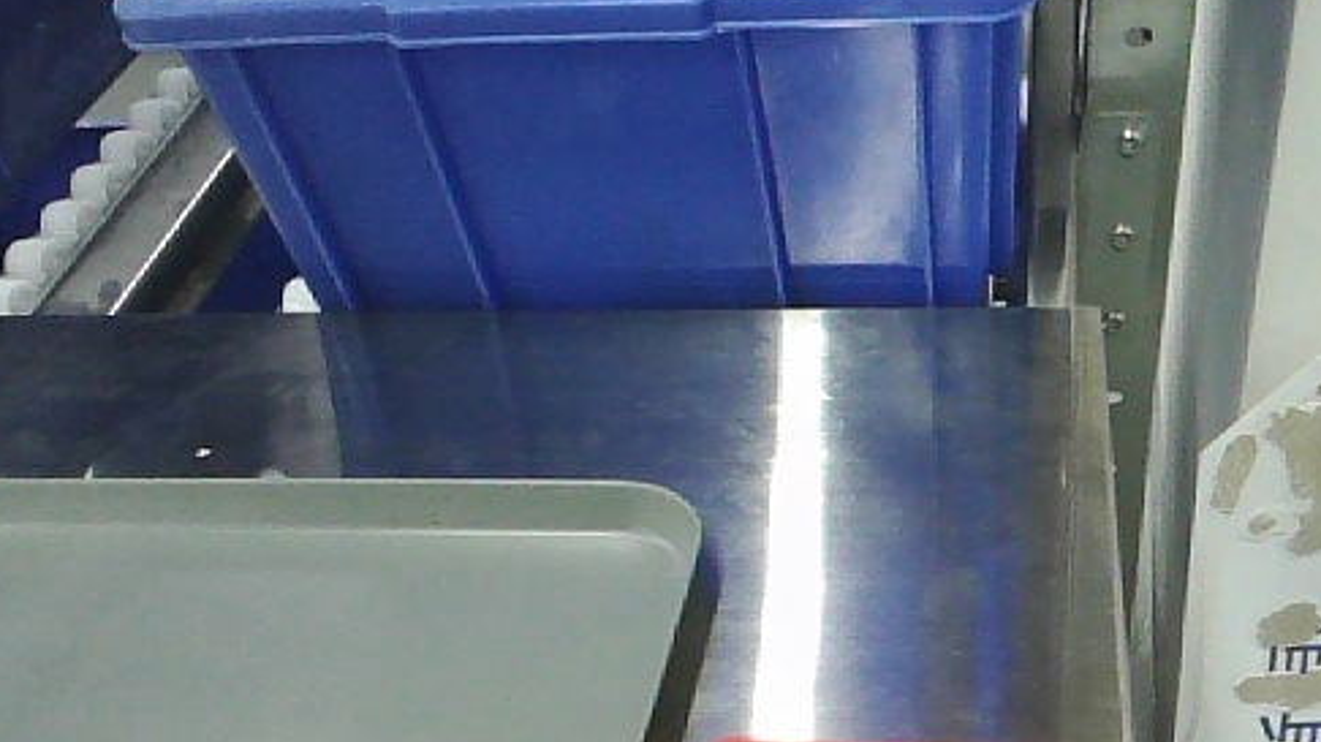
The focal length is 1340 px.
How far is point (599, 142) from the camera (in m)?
0.535
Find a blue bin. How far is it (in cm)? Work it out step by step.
Pixel: (680, 123)
Endpoints: (229, 125), (1017, 125)
Apparent span = 1017 - 229 = 788 px
Physical span ≈ 31.2 cm
Depth = focal length · physical span / apparent span = 1340 · 31.2 / 788 = 53.1 cm
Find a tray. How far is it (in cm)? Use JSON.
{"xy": [275, 699], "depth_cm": 40.1}
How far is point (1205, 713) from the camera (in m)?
0.970
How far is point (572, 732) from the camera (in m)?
0.390
